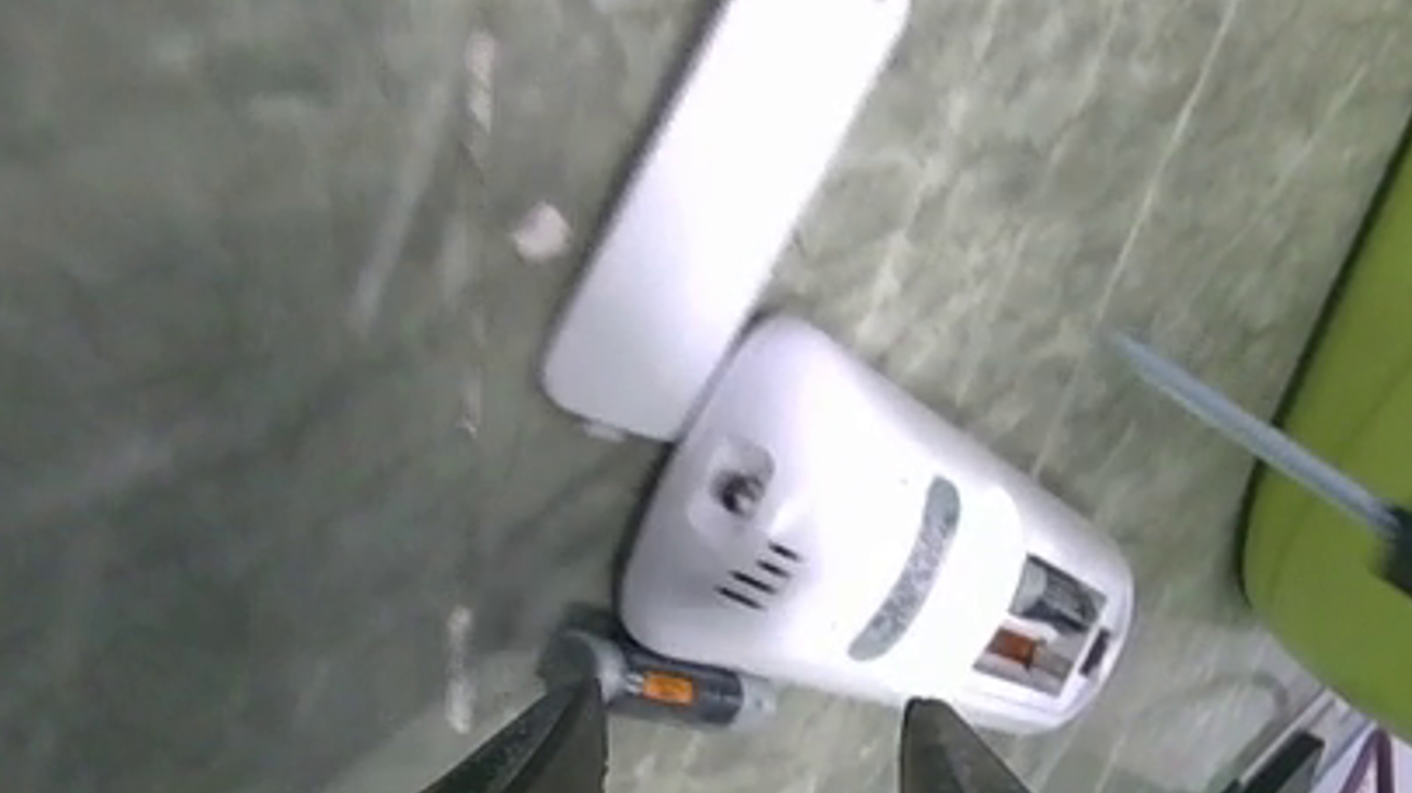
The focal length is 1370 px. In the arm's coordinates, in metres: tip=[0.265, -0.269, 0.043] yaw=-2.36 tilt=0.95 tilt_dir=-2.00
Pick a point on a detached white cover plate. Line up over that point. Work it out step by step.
Detached white cover plate: at (805, 29)
Where the gripper would land: (547, 613)
Offset right in the picture ≈ 0.034 m
Offset up in the picture ≈ 0.064 m
Picture right, in the arm's axes = (cos(yaw), sin(yaw)) = (cos(-2.36), sin(-2.36)) = (-0.710, -0.704)
Picture up, in the arm's axes = (-sin(yaw), cos(yaw)) = (0.704, -0.710)
Move = offset right × picture right + offset up × picture up = 0.034 × (-0.710, -0.704) + 0.064 × (0.704, -0.710) = (0.021, -0.069) m
Target = tip + move = (0.265, -0.269) + (0.021, -0.069) = (0.286, -0.338) m
Distance to move = √(0.021² + (-0.069)²) = 0.072 m
Lined up to begin with (within 0.02 m)? 0.072 ≥ 0.02, so no
